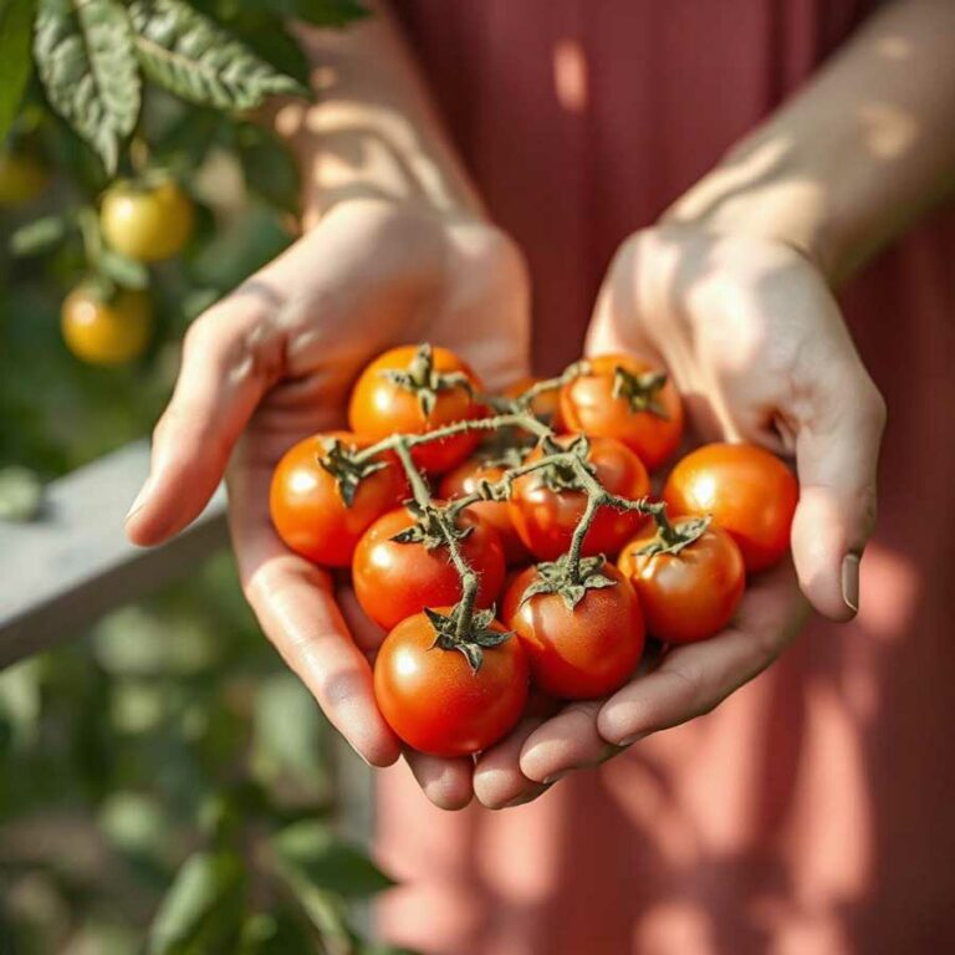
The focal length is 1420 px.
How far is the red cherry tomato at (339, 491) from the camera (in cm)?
30.7
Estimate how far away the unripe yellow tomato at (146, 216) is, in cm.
36.2
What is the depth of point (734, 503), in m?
0.307
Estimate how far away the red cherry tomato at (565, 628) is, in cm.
27.7
